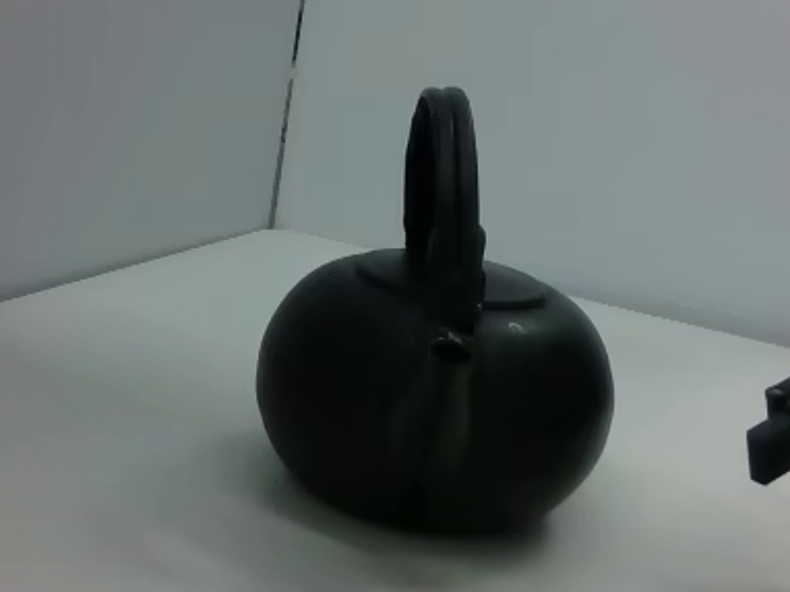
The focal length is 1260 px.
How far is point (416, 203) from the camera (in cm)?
47.4
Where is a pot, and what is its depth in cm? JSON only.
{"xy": [439, 396], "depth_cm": 41.6}
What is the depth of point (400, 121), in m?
0.88
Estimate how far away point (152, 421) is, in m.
0.54
